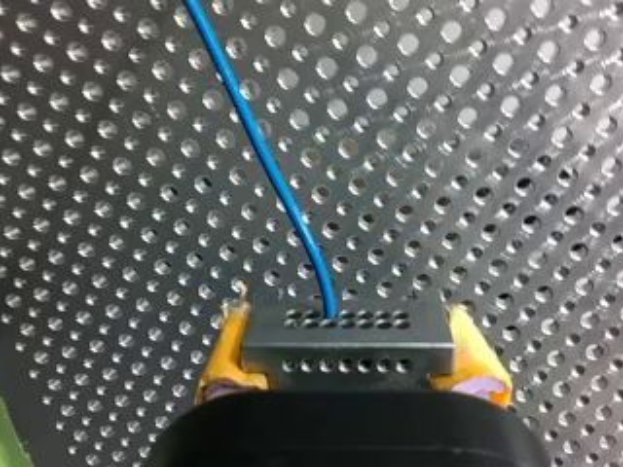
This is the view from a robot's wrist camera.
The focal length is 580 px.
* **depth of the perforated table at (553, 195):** 28.8 cm
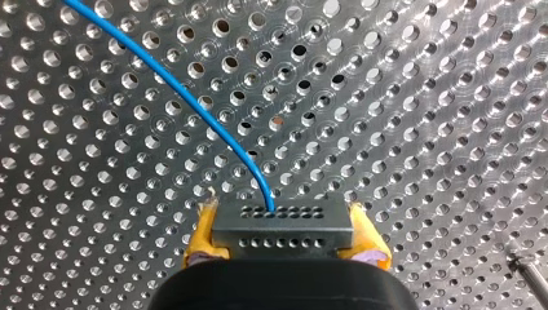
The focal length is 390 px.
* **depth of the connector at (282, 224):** 11.1 cm
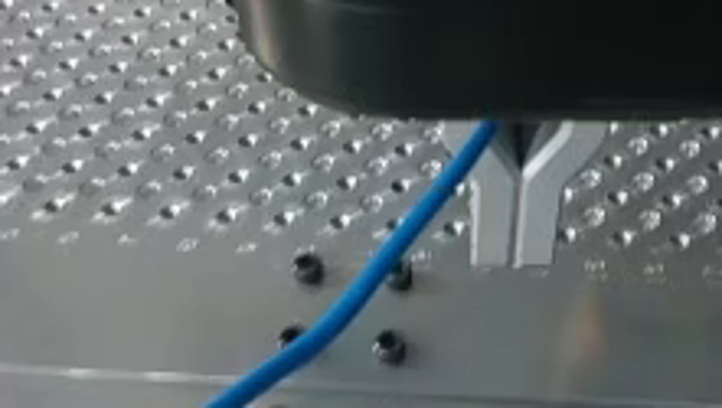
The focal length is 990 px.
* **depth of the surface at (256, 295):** 32.8 cm
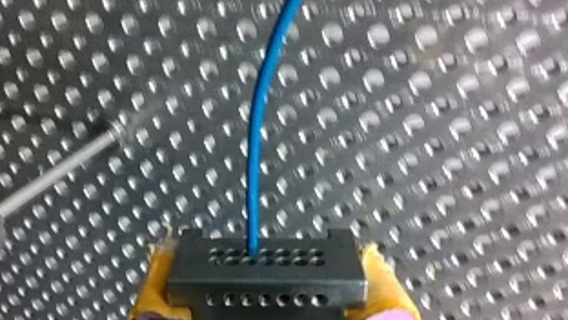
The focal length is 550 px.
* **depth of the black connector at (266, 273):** 10.8 cm
